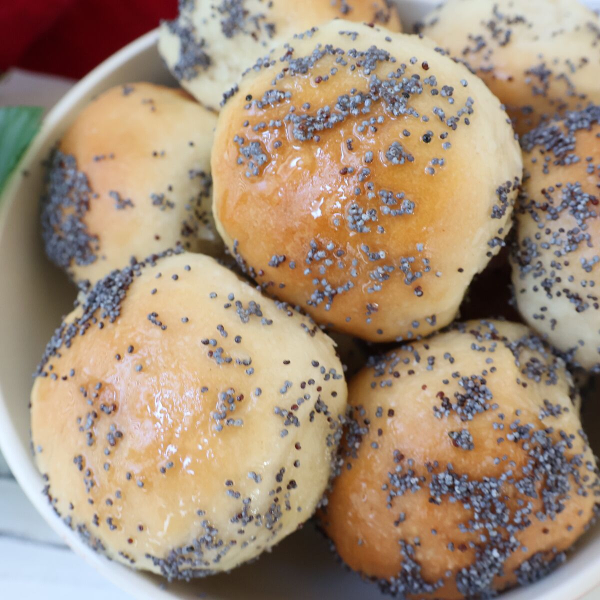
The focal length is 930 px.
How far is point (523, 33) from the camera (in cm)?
18.0
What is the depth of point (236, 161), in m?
0.16
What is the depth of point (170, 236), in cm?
18.6
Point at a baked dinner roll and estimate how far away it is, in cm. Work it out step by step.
Pixel: (185, 418)
Endpoints: (175, 255), (194, 576)
Span in pixels = sqrt((194 - 175)^2 + (576 - 255)^2) = 322 px
Actual span ≈ 5.5 cm
Depth = focal length * actual span / span in pixels = 930 * 5.5 / 322 = 15.9 cm
